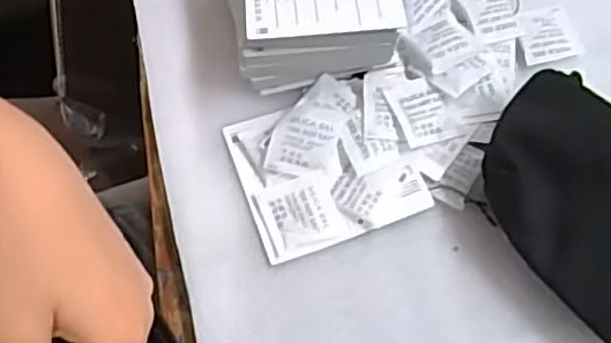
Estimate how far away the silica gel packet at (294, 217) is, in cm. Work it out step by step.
Edge pixels: (264, 224), (335, 206)
Physical size ≈ 4.2 cm
Size in pixels = √((335 − 264)² + (224 − 206)²) = 73 px
Focal length ≈ 690 px
Depth = focal length × physical size / size in pixels = 690 × 4.2 / 73 = 39.7 cm
